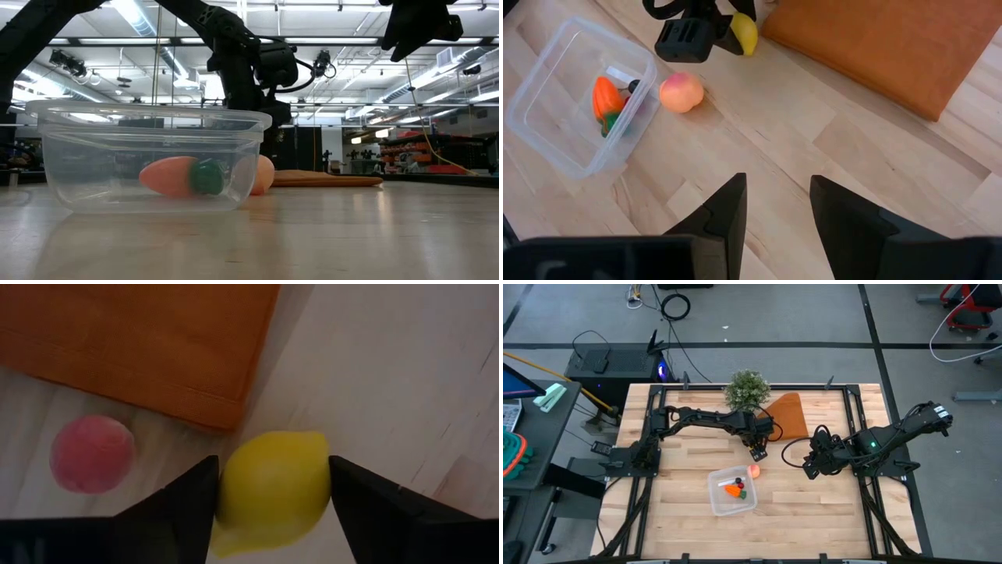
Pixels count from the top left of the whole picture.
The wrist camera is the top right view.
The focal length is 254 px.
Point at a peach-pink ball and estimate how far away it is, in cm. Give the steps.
Position in the image: (682, 92)
Opposite edges: (663, 104), (698, 80)
Span in the image = sqrt((698 - 663)^2 + (104 - 80)^2) = 42 px
Real span ≈ 5.2 cm
Depth = focal length * real span / span in the image = 254 * 5.2 / 42 = 31.4 cm
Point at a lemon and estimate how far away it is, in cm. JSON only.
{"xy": [745, 32], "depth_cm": 30.9}
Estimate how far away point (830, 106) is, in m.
0.303
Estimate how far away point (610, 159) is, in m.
0.356
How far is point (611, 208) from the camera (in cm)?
34.2
